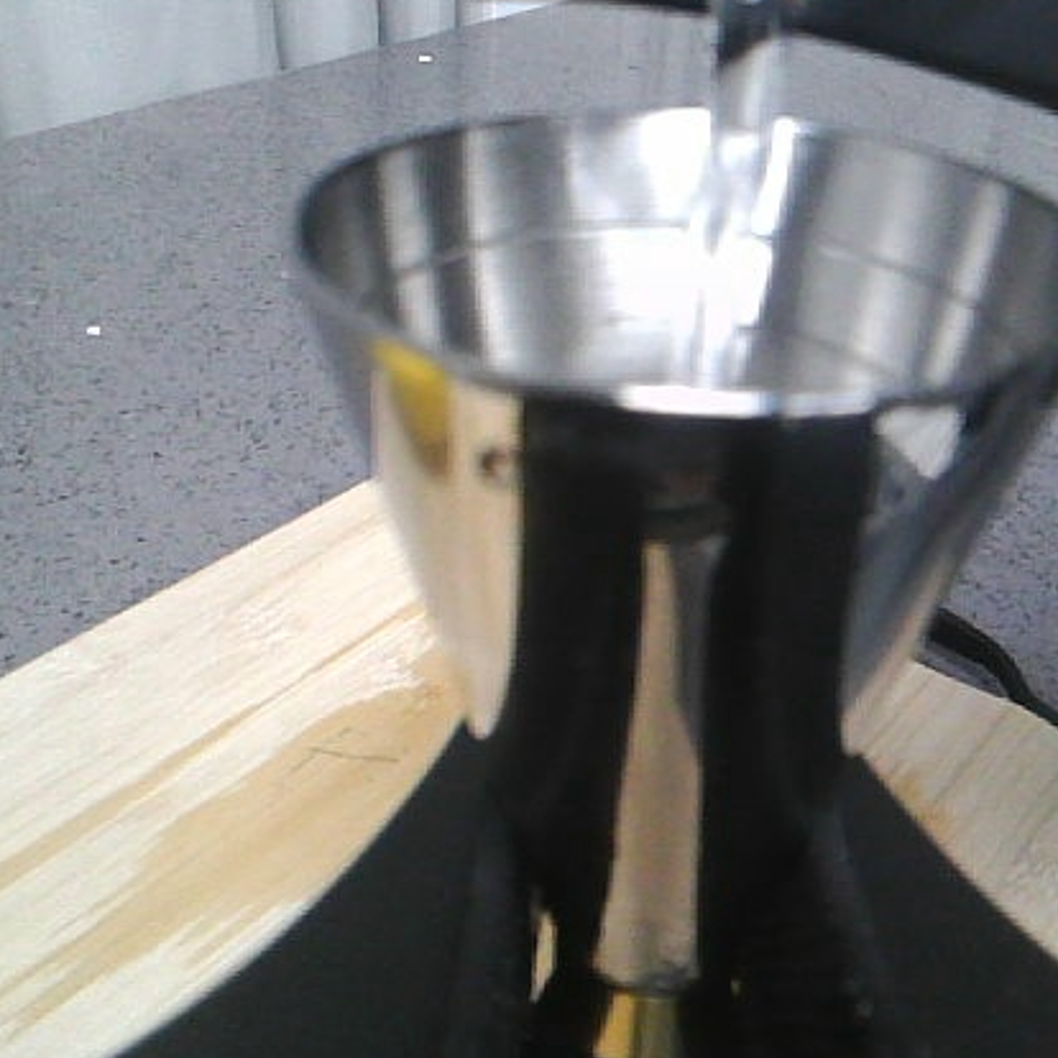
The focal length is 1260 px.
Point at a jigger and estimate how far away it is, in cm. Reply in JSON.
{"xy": [681, 578], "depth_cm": 6.3}
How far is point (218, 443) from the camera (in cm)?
40.3
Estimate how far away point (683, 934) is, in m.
0.083
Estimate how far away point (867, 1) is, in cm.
8.4
